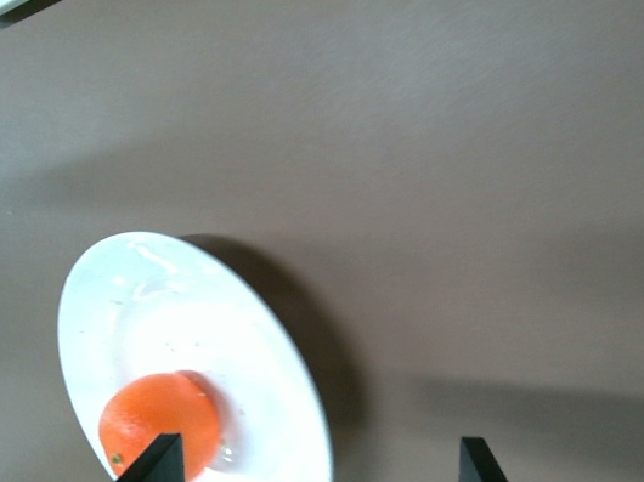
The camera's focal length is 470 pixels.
Q: Suppose the image is mirrored so that its top and bottom trade places. Is the plate at (150, 305) then on the right or left side?
A: left
Q: Which half of a mirrored copy of this photo contains the orange at (161, 402), right or left?
A: right
